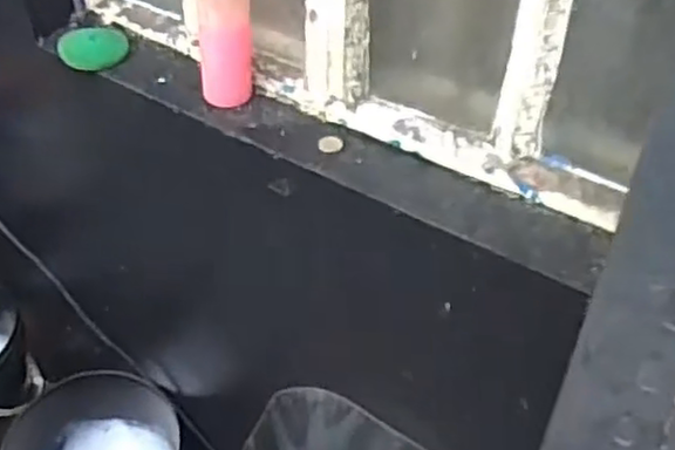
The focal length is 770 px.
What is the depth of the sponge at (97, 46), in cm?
90.6
